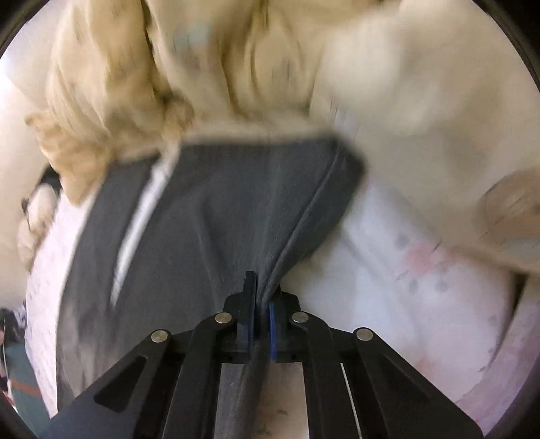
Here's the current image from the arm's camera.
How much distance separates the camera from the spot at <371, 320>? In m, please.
0.125 metres.
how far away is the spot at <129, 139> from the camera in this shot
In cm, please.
29.7 centimetres.
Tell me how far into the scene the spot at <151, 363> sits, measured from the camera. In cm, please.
5.1 centimetres.
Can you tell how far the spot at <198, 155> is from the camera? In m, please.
0.277 metres.
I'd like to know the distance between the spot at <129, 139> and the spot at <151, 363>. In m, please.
0.380 metres.
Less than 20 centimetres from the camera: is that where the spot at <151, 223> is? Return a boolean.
False
